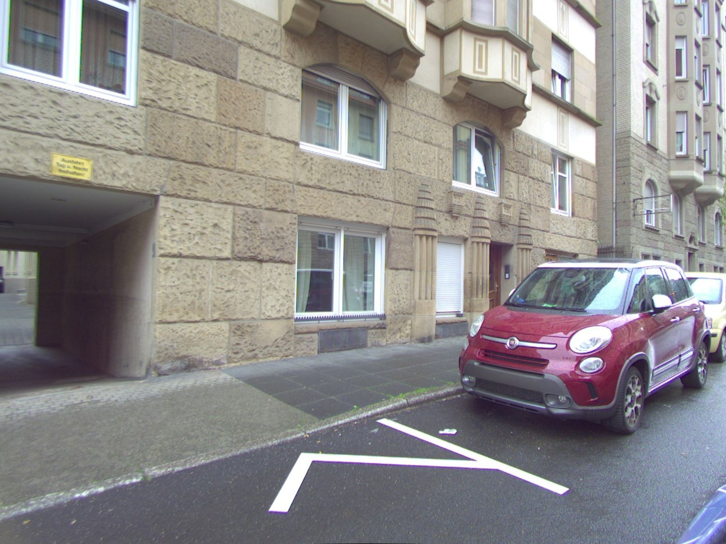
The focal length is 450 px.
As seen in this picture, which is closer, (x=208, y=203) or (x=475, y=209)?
(x=208, y=203)

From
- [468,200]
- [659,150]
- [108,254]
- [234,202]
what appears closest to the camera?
[234,202]

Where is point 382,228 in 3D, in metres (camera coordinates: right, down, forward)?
(0.38, -0.79, 8.57)

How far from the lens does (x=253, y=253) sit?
671 centimetres

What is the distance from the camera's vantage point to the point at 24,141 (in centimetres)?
499

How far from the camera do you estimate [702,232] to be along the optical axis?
21.8 m

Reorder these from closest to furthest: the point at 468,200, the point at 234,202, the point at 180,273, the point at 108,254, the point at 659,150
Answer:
1. the point at 180,273
2. the point at 234,202
3. the point at 108,254
4. the point at 468,200
5. the point at 659,150

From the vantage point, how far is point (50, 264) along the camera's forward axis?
12.9 metres

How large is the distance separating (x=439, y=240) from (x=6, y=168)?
7.25 meters

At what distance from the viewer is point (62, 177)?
17.1 ft

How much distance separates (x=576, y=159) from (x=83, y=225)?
13.2 m

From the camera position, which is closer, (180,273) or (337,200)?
(180,273)

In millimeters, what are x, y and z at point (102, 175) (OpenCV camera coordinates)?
(-3133, -1119, 5459)

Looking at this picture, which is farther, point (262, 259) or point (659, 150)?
point (659, 150)

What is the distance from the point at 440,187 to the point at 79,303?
8.69 m

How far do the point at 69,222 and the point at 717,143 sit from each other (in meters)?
26.7

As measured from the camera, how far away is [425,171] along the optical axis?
9.13m

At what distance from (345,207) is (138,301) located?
3508mm

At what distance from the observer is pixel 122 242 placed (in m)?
7.46

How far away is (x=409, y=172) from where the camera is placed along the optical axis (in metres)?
8.78

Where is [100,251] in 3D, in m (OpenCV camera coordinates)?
(-5.15, -0.38, 8.91)

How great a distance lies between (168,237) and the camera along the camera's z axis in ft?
19.5

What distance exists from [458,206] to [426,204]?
106 centimetres
